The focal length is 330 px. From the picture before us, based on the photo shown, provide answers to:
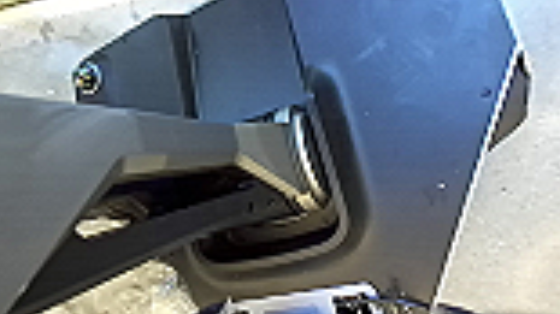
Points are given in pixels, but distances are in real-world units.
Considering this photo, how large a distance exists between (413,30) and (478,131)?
0.138 metres

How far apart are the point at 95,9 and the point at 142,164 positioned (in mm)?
1053

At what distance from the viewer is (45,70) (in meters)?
1.065

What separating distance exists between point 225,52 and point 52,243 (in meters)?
0.444

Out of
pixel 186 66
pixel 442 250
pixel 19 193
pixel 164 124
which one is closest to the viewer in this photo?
pixel 19 193

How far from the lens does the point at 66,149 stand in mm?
137

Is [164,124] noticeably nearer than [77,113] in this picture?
No

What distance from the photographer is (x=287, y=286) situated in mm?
393

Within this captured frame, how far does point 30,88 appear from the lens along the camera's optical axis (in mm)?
1082

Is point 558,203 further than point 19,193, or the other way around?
point 558,203

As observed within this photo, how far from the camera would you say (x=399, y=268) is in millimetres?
347

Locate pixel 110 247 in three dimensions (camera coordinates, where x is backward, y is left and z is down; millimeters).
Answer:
(-166, 86, 46)

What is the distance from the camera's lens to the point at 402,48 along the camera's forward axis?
381 mm

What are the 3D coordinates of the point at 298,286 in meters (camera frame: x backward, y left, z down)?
(-0.388, -0.022, 0.156)

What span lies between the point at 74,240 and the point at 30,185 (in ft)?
0.143

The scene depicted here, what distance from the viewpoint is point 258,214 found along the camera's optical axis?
0.289 metres

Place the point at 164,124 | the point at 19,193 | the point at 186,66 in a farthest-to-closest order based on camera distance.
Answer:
the point at 186,66 > the point at 164,124 > the point at 19,193

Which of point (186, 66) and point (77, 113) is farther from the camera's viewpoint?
point (186, 66)

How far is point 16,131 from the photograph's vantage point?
0.123 metres

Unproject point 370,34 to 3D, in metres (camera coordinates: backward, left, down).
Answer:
(-0.395, -0.109, -0.149)

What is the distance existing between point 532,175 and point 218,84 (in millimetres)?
579

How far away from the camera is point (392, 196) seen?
14.16 inches

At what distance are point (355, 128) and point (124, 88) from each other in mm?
402
